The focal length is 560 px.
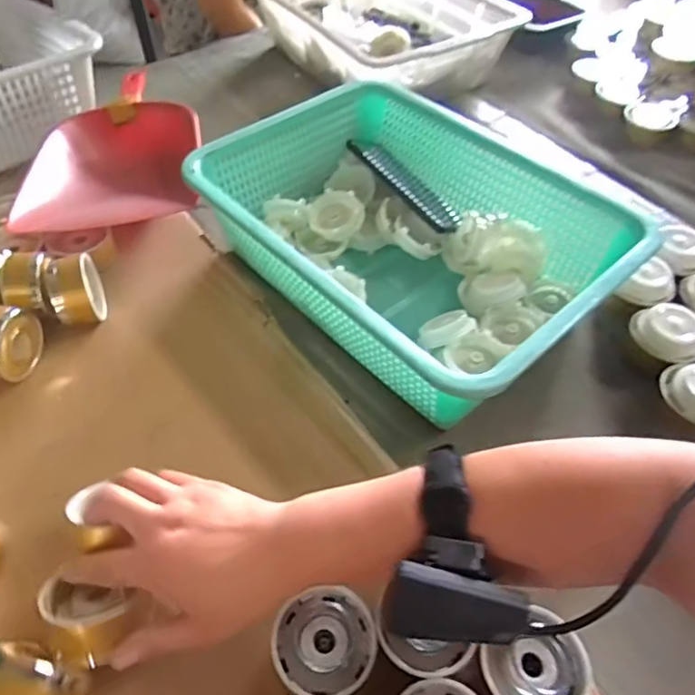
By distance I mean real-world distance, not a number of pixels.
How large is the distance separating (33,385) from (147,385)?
0.10 metres

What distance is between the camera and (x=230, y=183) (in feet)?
2.01

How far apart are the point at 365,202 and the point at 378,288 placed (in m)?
0.11

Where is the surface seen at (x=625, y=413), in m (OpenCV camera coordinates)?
(0.251, 0.059, 0.506)

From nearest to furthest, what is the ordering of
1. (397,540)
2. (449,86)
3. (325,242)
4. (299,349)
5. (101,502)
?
(397,540), (101,502), (299,349), (325,242), (449,86)

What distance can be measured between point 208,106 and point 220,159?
29.8 centimetres

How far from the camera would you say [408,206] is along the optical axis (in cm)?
62.3

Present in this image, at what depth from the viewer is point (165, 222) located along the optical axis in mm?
652

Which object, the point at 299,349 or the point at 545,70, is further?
the point at 545,70

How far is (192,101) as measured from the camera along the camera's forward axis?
32.98 inches

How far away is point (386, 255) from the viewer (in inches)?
24.93

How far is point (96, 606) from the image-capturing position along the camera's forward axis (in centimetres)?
35.8

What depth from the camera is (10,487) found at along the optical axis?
0.45 metres

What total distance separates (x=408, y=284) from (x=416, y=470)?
1.001ft

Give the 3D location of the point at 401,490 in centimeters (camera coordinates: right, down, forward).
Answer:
(3.2, 8.5, 33.3)

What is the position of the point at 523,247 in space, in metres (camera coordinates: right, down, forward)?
(0.183, -0.104, 0.578)

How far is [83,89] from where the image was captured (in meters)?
0.71

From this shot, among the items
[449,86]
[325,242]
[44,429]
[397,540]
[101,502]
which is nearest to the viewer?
[397,540]

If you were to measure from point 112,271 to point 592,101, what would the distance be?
672 mm

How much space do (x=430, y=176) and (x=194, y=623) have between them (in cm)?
52.2

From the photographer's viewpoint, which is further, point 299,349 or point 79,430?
point 299,349

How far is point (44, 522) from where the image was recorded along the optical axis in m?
0.43

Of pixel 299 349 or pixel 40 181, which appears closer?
pixel 299 349
